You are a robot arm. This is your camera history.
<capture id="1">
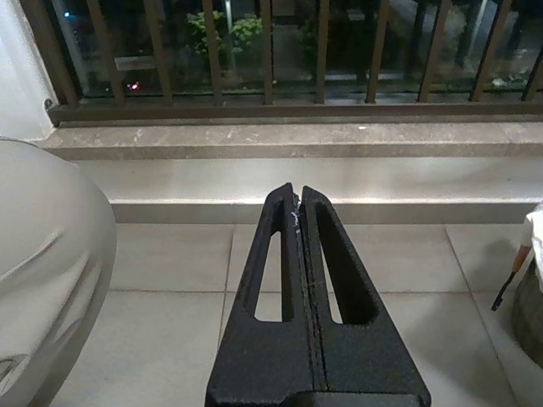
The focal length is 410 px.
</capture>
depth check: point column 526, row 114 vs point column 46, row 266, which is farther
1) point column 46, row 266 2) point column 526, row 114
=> 2
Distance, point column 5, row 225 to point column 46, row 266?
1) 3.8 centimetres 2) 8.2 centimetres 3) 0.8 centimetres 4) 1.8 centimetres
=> 1
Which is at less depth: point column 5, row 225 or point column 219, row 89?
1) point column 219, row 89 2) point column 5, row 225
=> 2
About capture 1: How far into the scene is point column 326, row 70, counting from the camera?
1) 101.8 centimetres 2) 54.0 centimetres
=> 1
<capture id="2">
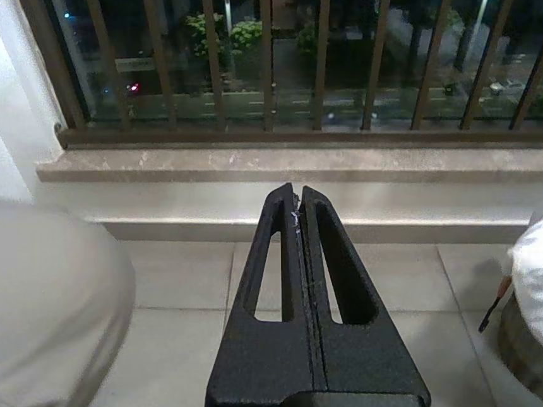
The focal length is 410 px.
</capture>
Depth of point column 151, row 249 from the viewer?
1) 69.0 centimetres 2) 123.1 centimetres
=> 2
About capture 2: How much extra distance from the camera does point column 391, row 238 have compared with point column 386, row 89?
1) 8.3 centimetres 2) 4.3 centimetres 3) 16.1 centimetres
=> 3
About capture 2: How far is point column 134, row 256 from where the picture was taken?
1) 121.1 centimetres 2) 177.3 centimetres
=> 1
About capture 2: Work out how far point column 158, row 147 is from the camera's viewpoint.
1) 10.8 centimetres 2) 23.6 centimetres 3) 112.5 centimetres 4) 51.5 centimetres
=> 3
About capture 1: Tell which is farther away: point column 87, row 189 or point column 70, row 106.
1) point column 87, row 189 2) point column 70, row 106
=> 2
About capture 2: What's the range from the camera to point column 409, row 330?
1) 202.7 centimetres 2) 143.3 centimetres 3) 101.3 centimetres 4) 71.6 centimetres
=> 3
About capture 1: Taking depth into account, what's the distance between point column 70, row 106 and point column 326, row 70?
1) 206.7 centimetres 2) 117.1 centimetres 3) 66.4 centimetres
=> 3
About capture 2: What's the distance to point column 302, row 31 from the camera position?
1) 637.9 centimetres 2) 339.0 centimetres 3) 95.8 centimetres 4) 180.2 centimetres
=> 3
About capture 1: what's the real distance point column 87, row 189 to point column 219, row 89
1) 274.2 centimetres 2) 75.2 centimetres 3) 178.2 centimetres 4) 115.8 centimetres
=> 2
